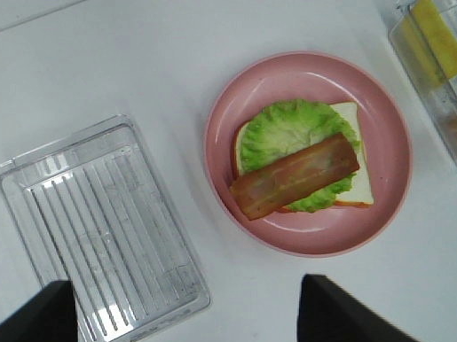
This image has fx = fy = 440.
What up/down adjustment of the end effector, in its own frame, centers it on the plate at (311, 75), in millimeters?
The plate is 24 mm up.
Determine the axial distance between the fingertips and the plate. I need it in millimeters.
376 mm ahead.
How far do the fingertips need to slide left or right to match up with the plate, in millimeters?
140 mm right.
